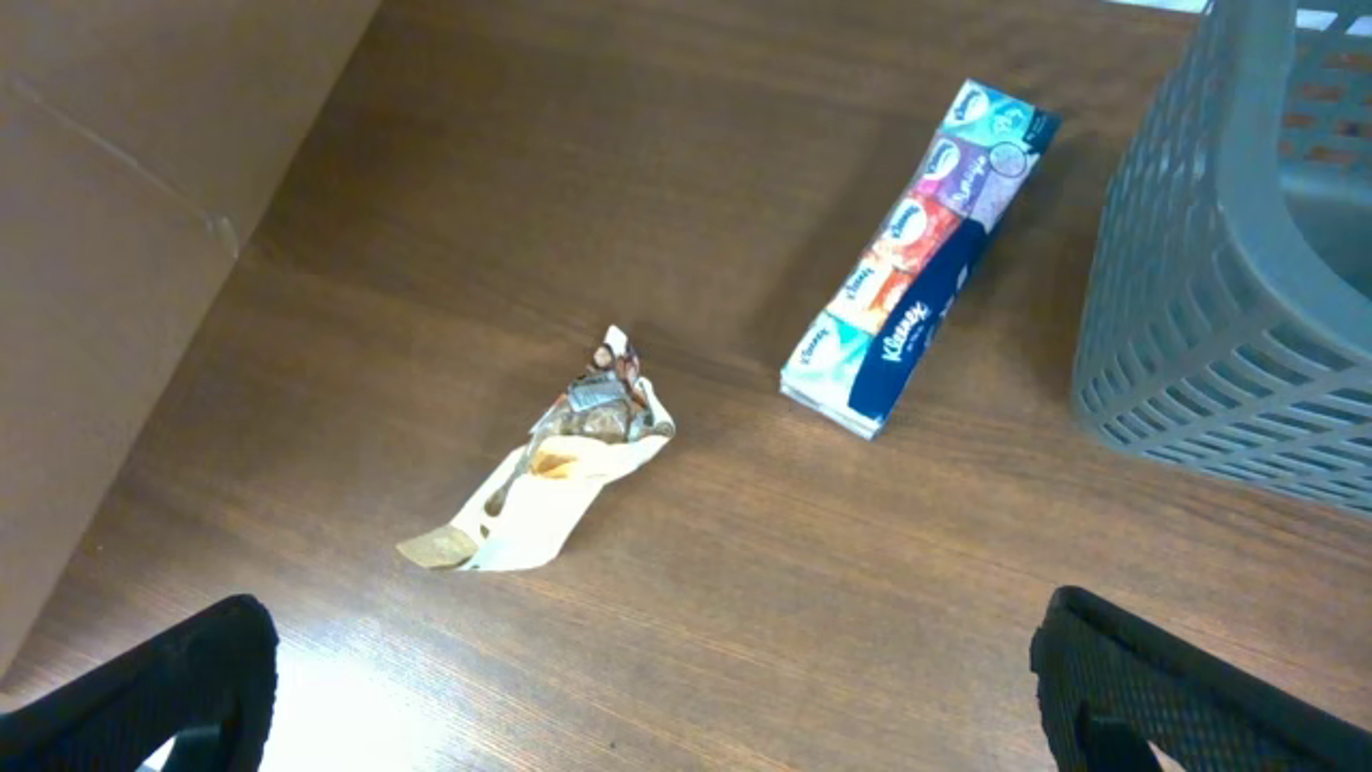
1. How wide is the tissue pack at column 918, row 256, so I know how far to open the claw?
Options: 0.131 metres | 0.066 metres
0.066 metres
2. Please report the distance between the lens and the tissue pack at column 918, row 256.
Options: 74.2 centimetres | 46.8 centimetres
46.8 centimetres
